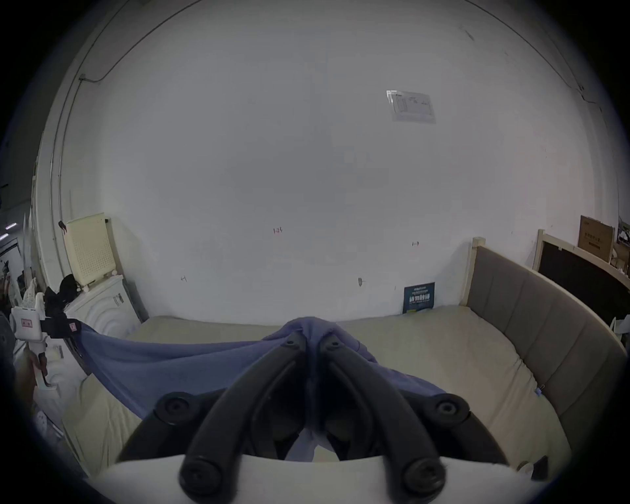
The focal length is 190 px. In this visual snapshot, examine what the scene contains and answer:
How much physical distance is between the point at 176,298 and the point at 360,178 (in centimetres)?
125.8

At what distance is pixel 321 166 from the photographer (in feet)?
2.34

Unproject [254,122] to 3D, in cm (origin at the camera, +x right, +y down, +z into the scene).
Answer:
(-26.5, -57.0, 66.1)

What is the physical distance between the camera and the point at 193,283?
910 mm

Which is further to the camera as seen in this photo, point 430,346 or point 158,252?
point 158,252

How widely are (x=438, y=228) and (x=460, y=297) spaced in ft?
1.42

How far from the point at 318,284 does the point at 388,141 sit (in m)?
0.71

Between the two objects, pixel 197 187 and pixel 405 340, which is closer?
pixel 405 340

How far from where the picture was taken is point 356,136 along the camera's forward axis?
666 millimetres

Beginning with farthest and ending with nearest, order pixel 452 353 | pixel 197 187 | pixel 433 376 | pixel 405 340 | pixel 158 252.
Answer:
pixel 158 252 → pixel 197 187 → pixel 405 340 → pixel 452 353 → pixel 433 376

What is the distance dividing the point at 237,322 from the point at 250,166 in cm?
81.6

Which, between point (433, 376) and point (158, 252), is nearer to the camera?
point (433, 376)

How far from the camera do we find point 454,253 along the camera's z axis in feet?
2.54

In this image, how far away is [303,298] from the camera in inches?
34.83

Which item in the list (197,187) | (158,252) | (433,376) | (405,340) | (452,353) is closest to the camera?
(433,376)

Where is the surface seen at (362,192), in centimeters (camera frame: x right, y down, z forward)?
(19.7, -24.9, 73.3)

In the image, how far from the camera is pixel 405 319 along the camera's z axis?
786 millimetres

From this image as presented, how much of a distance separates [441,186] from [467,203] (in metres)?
0.19

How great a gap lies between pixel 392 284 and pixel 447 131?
80.3 cm

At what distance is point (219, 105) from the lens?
0.63 m

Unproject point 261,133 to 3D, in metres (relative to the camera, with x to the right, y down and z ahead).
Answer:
(-0.231, -0.511, 0.678)

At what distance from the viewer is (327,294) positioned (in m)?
0.87

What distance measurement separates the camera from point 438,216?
733 millimetres
